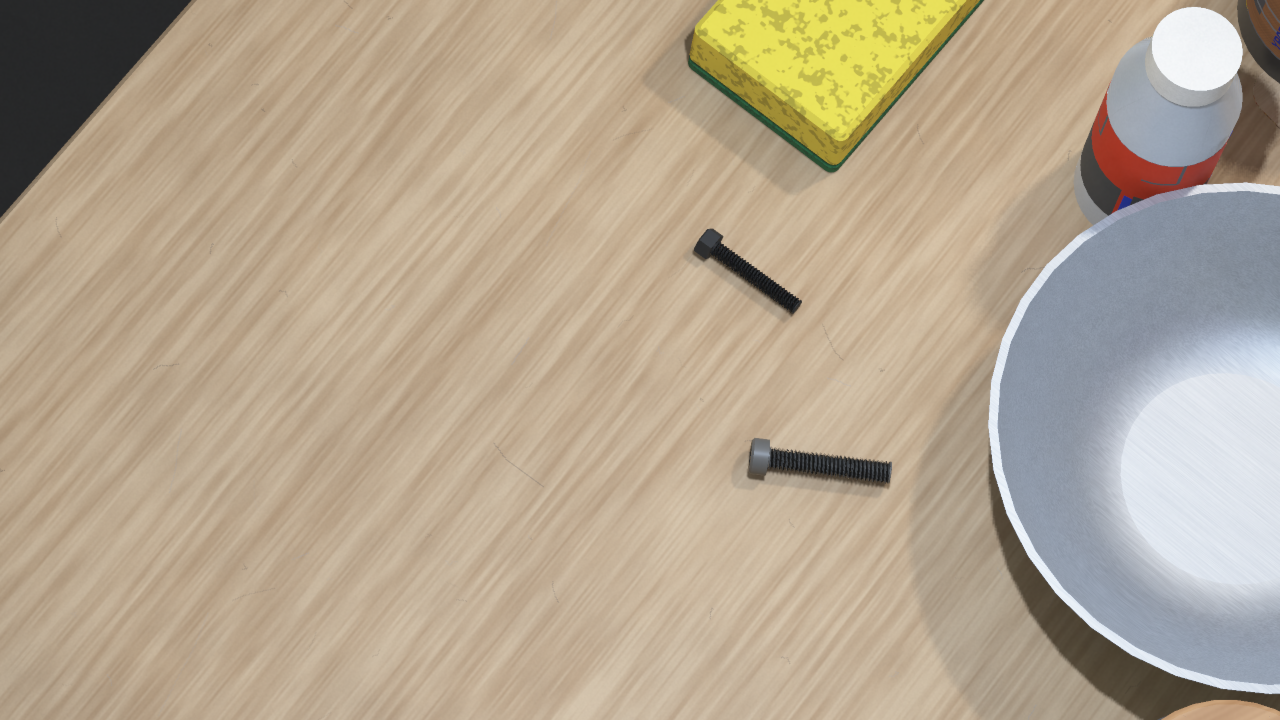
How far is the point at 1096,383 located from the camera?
1609mm

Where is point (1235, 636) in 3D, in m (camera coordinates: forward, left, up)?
(1.578, -0.200, -0.093)

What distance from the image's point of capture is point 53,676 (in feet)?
5.10

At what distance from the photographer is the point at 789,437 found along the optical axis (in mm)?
1604

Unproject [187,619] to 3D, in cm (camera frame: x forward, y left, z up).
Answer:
(156.5, 15.1, -8.6)

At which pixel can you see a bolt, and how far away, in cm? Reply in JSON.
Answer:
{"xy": [744, 269], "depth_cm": 161.8}

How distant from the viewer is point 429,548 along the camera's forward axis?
1.58m

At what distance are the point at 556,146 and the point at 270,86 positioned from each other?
4.00 inches

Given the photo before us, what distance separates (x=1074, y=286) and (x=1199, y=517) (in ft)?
0.29

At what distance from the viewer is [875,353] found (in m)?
1.62

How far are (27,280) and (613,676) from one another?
0.24m

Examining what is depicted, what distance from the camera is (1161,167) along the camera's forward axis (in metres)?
1.58

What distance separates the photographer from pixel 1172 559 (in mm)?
1595

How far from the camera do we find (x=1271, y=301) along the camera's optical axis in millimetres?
1619

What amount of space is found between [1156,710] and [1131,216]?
167 millimetres
